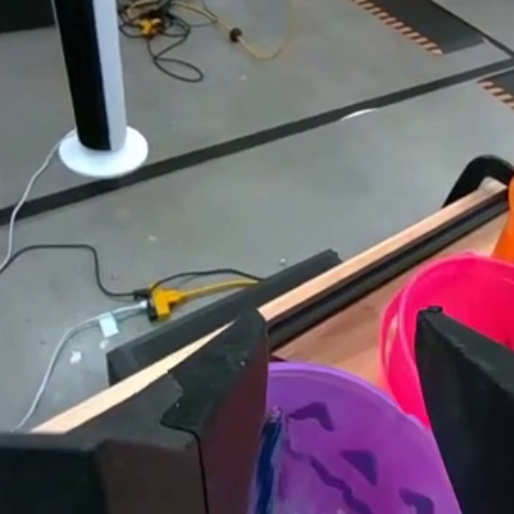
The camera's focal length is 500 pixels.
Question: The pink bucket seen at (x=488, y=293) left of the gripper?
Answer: No.

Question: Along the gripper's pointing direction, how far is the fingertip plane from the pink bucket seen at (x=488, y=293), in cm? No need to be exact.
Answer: 24

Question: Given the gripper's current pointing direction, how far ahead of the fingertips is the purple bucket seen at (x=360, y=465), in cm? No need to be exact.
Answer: 13

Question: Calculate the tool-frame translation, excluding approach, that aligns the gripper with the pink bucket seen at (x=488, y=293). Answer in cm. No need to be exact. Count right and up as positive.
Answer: (13, -11)

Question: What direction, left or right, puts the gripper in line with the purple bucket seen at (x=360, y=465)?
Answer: right

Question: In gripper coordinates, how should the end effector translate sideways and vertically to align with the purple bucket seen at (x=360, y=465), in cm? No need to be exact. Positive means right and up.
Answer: (3, -17)

